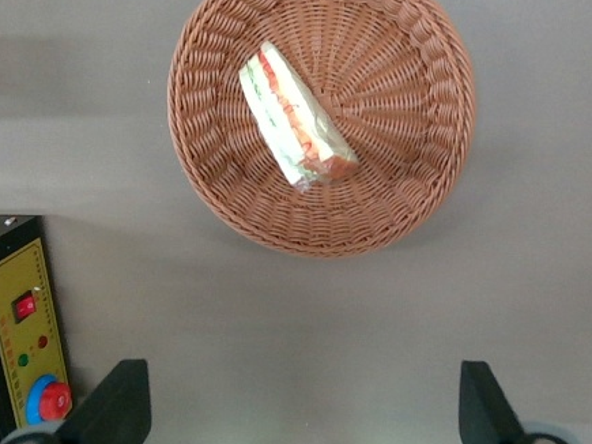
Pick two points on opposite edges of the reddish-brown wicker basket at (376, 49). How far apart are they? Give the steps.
True size ≈ 28.8 cm
Edge pixels: (169, 102), (474, 102)
Size in pixels = 474 - 169 = 305 px
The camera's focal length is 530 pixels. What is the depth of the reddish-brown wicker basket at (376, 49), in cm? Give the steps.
Distance from the camera = focal length * true size / size in pixels = 530 * 28.8 / 305 = 50.0 cm
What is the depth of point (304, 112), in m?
0.456
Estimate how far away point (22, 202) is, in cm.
59.7
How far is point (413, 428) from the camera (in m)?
0.663
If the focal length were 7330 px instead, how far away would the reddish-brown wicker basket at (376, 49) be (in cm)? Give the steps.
Distance from the camera = focal length * true size / size in pixels = 7330 * 28.8 / 305 = 692.1 cm
